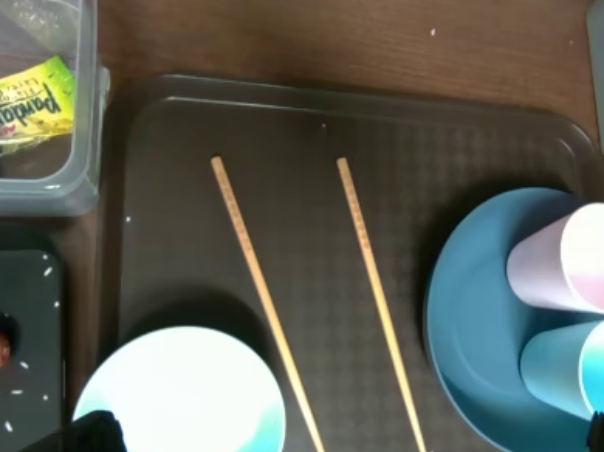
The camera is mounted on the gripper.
1. Compared with the round blue plate at column 482, row 324, is the small pink cup at column 578, row 263 further right or left in the photo?
Right
2. Which horizontal direction in the frame leads the round blue plate at column 482, row 324 to the light blue cup at column 595, row 364?
Right
3. Can you tell me whether moving the gripper 40 centimetres forward would bring its fingertips beyond the small pink cup at column 578, row 263? Yes or no?
Yes
4. To get the light blue cup at column 595, row 364 to the small pink cup at column 578, row 263, which way does it have to go in the frame: down or up?
Up
5. Would the fingertips stop short of being level with the round blue plate at column 482, row 324 if the gripper moved 20 centimetres the way it points? Yes or no?
Yes
